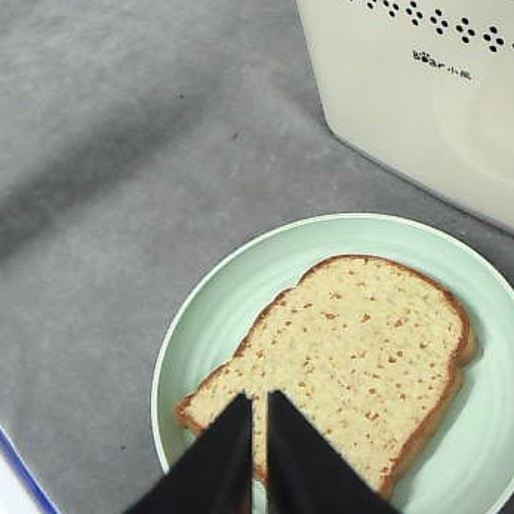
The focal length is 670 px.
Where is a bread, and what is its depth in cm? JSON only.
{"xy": [368, 341], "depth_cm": 35.3}
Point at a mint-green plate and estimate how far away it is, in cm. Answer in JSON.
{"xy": [470, 468], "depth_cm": 31.9}
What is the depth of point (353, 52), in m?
0.356
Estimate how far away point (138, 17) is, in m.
0.620
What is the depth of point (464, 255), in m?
0.361
